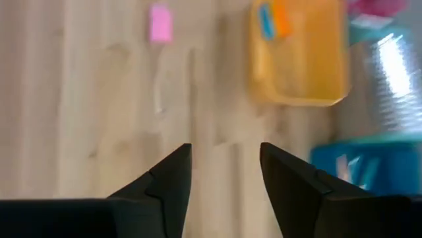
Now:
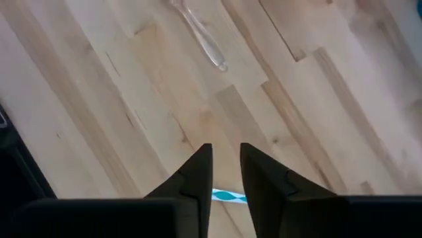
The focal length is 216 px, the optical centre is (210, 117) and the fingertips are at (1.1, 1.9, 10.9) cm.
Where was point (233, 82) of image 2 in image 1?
[161, 131]
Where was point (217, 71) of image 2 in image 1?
[154, 115]
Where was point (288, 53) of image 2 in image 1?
[214, 134]
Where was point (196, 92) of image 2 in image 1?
[128, 123]
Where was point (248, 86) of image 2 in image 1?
[171, 142]
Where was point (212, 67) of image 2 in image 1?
[153, 110]
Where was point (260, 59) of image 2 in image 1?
[193, 127]
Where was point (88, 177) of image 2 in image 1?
out of view
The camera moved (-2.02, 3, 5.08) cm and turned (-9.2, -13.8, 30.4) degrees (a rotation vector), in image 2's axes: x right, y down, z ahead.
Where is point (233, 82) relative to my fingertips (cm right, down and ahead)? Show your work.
Same point in image 1: (161, 131)
Lens distortion: small
Corrected for the turn = (161, 131) rotated by (9.2, 13.8, -30.4) degrees = (216, 107)
Shift in y = 107 - 82 = 25 px
Pixels from centre = 107 - 117 = -10 px
Depth = (focal length * move down - pixels from centre * move ahead) / shift = (216 * 3 - (-10) * 5.08) / 25 = (648 - (-50.8)) / 25 = 698.8 / 25 = 28.0 cm
Right of the camera = (x - centre x) * depth / focal length = (233 - 210) * 28.0 / 216 = 3.0 cm
Down from the camera = (y - centre y) * depth / focal length = (82 - 117) * 28.0 / 216 = -4.5 cm
From the fingertips = (right, down, depth) - fingertips = (3.0, -4.5, 28.0) - (1.1, 1.9, 10.9) = (1.9, -6.4, 17.1) cm
Between the fingers? no
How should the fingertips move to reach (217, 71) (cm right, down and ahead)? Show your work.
Same point in image 1: (154, 115)
Lens distortion: small
Corrected for the turn = (154, 115) rotated by (9.2, 13.8, -30.4) degrees = (202, 97)
Shift in y = 97 - 71 = 26 px
Pixels from centre = 97 - 117 = -20 px
Depth = (focal length * move down - pixels from centre * move ahead) / shift = (216 * 3 - (-20) * 5.08) / 26 = (648 - (-101.6)) / 26 = 749.6 / 26 = 28.8 cm
Right of the camera = (x - centre x) * depth / focal length = (217 - 210) * 28.8 / 216 = 0.9 cm
Down from the camera = (y - centre y) * depth / focal length = (71 - 117) * 28.8 / 216 = -6.1 cm
From the fingertips = (right, down, depth) - fingertips = (0.9, -6.1, 28.8) - (1.1, 1.9, 10.9) = (-0.2, -8.0, 17.9) cm
Between the fingers? no
